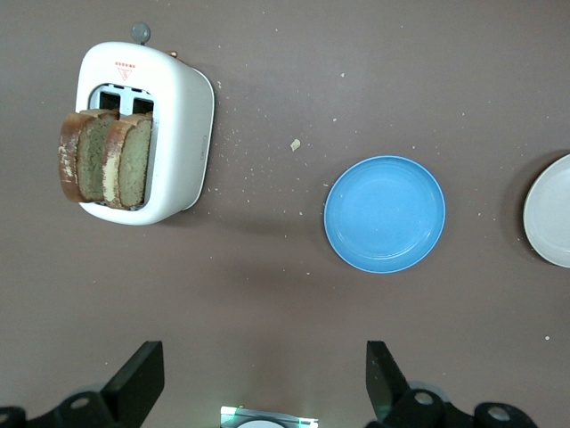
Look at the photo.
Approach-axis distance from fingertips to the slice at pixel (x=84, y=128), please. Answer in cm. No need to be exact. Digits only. 21
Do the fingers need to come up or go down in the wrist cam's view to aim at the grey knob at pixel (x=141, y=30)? up
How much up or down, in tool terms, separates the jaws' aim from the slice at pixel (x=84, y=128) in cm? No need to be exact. 14 up
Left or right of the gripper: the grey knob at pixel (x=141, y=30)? left
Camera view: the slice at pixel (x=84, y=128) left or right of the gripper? left
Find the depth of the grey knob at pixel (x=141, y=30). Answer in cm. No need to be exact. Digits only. 41
